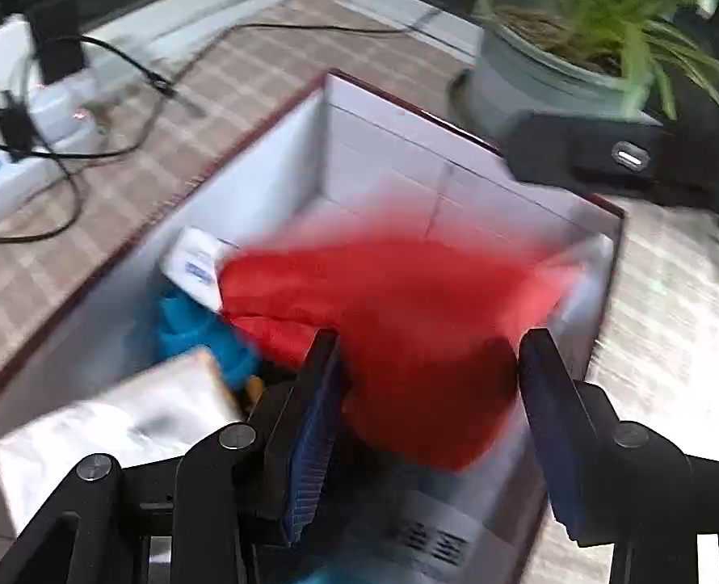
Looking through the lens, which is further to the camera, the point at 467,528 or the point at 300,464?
the point at 467,528

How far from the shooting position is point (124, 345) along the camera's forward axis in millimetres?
215

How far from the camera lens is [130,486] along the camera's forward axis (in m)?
0.079

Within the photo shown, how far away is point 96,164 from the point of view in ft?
1.088

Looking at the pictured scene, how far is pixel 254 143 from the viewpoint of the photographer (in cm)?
23.2

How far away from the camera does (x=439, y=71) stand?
18.18 inches

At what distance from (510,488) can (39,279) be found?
0.291 m

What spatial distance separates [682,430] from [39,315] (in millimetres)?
413

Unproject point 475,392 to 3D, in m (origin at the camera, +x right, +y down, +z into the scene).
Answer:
(0.027, 0.025, 0.116)

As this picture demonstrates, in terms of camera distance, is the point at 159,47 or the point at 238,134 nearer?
the point at 238,134

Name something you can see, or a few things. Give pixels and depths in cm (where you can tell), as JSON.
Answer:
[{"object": "red soft cloth", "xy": [412, 315]}, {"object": "white packet", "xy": [121, 424], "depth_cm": 13.4}]

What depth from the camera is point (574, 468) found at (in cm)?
7.4

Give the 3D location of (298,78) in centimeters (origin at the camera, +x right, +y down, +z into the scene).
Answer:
(-6.0, -19.2, 42.5)

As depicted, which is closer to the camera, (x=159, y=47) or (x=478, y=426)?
(x=478, y=426)

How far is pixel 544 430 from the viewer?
0.094m

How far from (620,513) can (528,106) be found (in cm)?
33.6

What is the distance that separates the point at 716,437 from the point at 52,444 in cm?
36.8

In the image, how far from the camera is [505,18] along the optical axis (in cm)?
36.8
